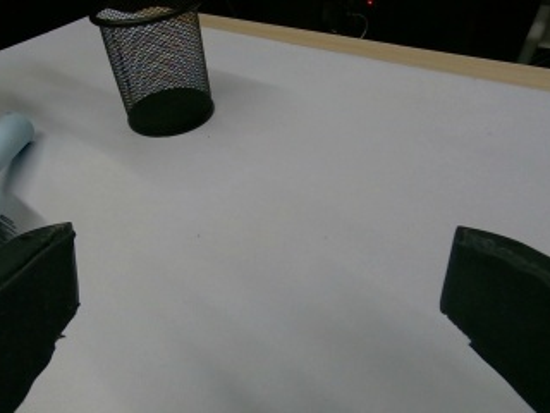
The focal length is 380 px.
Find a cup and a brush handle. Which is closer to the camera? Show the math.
Cup: at (150, 28), depth ≈ 27.0 cm
Brush handle: at (12, 133), depth ≈ 32.2 cm
Compare the depths: 27.0 < 32.2
Answer: cup
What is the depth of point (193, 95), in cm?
32.1
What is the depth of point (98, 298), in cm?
21.4
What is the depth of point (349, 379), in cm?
16.3
